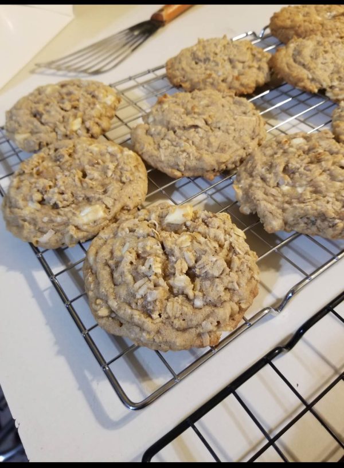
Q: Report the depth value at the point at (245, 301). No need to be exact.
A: 29 cm
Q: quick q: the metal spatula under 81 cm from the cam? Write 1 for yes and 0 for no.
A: 1
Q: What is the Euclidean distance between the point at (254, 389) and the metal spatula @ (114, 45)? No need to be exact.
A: 34 cm
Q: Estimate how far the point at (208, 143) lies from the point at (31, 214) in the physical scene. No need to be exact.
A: 13 cm
